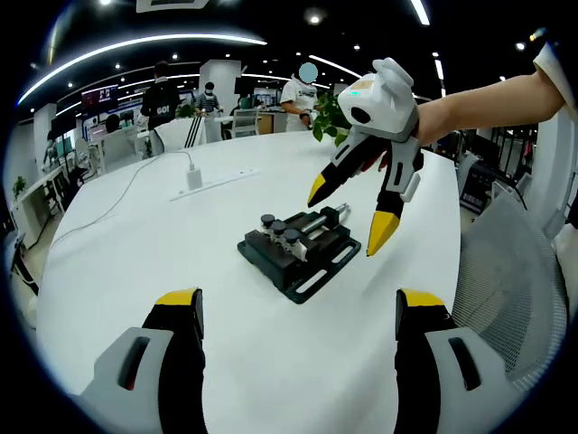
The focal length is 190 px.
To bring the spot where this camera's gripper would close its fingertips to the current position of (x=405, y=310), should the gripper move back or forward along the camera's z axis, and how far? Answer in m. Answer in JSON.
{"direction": "back", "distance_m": 0.037}

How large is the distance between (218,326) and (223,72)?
6.081 m

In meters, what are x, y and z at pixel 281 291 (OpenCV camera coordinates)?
(-0.018, 0.101, 0.225)

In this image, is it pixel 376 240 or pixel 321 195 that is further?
pixel 321 195

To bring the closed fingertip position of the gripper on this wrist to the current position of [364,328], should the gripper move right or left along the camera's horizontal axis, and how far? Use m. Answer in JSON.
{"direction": "right", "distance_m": 0.076}

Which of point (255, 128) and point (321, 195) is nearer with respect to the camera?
point (321, 195)

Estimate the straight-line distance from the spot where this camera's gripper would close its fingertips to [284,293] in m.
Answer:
0.115

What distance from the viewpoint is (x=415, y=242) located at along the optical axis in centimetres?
31.6

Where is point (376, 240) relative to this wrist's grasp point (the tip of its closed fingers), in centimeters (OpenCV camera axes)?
(7.5, -3.0, 5.7)

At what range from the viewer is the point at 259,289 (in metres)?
0.226

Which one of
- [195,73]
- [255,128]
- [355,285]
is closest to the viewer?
[355,285]

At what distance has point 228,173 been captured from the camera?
57.4 cm

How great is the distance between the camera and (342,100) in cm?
17.2

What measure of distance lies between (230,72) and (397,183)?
607.0 cm

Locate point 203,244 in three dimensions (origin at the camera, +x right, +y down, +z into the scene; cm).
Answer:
(-15.4, 5.6, 28.9)

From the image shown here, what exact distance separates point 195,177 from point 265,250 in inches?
13.24

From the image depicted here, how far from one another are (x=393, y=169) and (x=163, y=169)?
780mm

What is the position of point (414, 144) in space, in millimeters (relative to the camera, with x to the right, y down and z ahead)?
(127, -72, 167)

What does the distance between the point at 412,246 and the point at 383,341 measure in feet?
0.670

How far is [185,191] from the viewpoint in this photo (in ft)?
1.487

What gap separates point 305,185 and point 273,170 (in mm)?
154

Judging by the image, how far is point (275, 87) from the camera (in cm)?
517.2

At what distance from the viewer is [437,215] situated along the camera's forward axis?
1.349 ft

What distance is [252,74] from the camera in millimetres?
4720

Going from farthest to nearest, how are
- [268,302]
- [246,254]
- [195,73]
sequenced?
1. [195,73]
2. [246,254]
3. [268,302]

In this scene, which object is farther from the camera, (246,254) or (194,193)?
(194,193)

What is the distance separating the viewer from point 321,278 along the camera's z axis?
0.796ft
